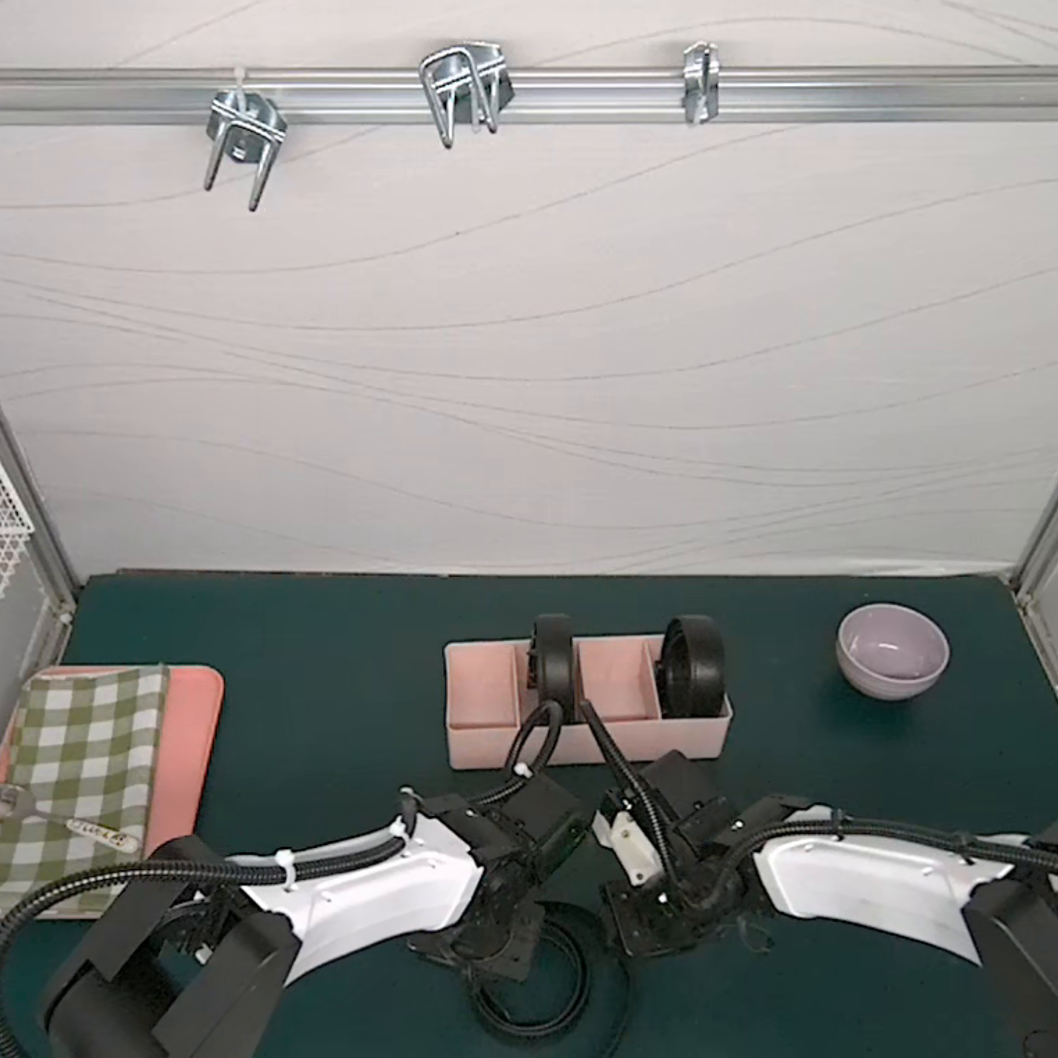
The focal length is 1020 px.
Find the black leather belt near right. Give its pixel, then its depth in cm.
(549, 666), 98.5 cm
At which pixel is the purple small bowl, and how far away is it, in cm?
(884, 651), 113.8 cm
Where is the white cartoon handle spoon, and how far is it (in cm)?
(7, 800), 100.1 cm
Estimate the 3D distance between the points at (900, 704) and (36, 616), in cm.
101.1
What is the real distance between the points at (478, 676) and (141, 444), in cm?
44.6
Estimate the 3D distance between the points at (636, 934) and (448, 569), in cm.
56.6
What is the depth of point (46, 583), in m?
1.224
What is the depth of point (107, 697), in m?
1.107
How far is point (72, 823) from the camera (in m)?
0.999
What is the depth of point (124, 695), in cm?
110.6
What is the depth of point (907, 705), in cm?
112.6
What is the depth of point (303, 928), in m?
0.516
